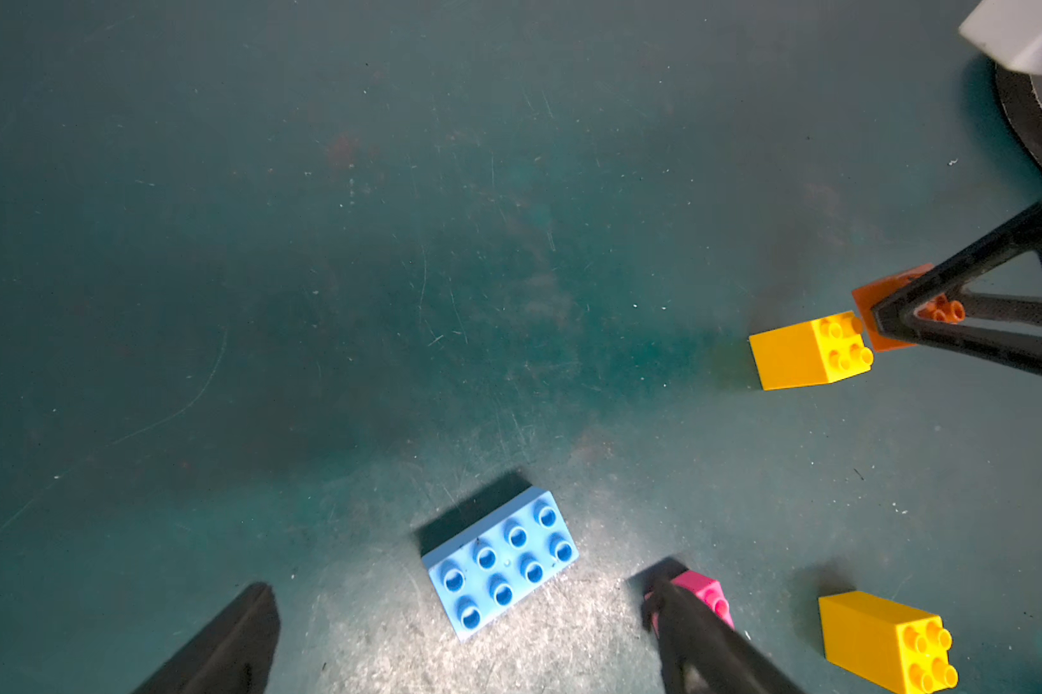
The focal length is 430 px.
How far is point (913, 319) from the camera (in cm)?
18.9
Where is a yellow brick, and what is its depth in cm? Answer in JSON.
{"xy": [817, 351], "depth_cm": 21.7}
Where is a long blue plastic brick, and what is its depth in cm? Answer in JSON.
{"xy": [499, 561], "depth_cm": 17.9}
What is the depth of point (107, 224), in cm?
17.9
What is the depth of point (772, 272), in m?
0.265
